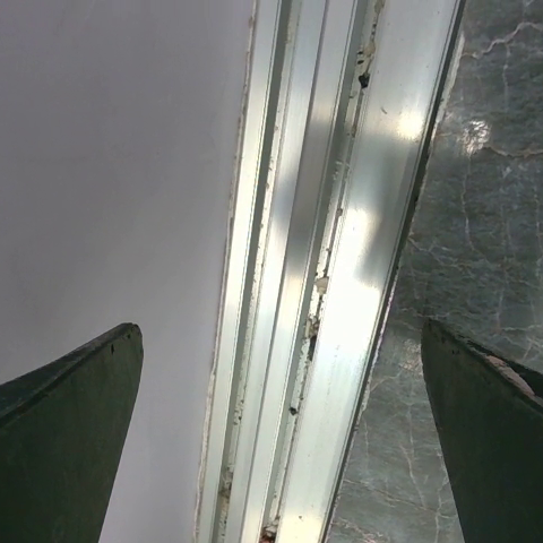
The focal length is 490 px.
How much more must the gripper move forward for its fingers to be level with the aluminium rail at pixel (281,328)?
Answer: Approx. 33 mm
